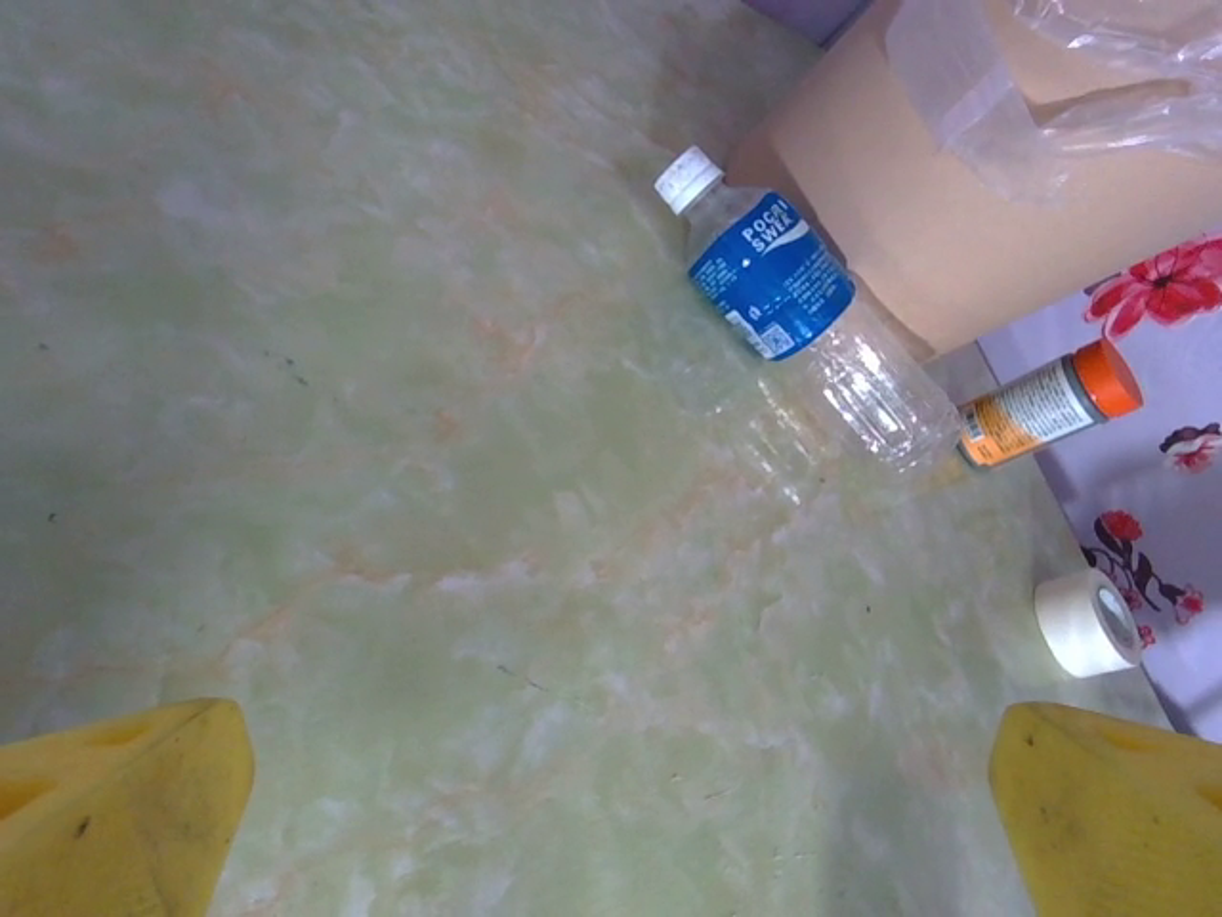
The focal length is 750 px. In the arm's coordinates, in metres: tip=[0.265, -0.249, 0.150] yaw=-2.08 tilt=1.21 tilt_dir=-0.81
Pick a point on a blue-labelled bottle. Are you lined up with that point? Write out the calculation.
Blue-labelled bottle: pixel (776, 277)
Spot straight below the gripper: (280, 816)
Offset right in the image ≈ 0.156 m
Offset up in the image ≈ 0.253 m
Image right, in the arm's axes = (cos(yaw), sin(yaw)) = (cos(-2.08), sin(-2.08)) = (-0.487, -0.873)
Image up, in the arm's axes = (-sin(yaw), cos(yaw)) = (0.873, -0.487)
Move = offset right * image right + offset up * image up = 0.156 * (-0.487, -0.873) + 0.253 * (0.873, -0.487) = (0.145, -0.259) m
Target = tip + move = (0.265, -0.249) + (0.145, -0.259) = (0.410, -0.508) m
Length of the move = sqrt(0.145^2 + (-0.259)^2) = 0.297 m
Lined up (within 0.02 m)? 0.297 >= 0.02, so no
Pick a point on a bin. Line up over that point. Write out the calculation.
Bin: pixel (898, 190)
Spot straight below the gripper: (280, 816)
Offset right in the image ≈ 0.196 m
Offset up in the image ≈ 0.299 m
Image right, in the arm's axes = (cos(yaw), sin(yaw)) = (cos(-2.08), sin(-2.08)) = (-0.487, -0.873)
Image up, in the arm's axes = (-sin(yaw), cos(yaw)) = (0.873, -0.487)
Move = offset right * image right + offset up * image up = 0.196 * (-0.487, -0.873) + 0.299 * (0.873, -0.487) = (0.166, -0.317) m
Target = tip + move = (0.265, -0.249) + (0.166, -0.317) = (0.431, -0.566) m
Length of the move = sqrt(0.166^2 + (-0.317)^2) = 0.358 m
Lined up before moving (within 0.02 m)? 0.358 >= 0.02, so no
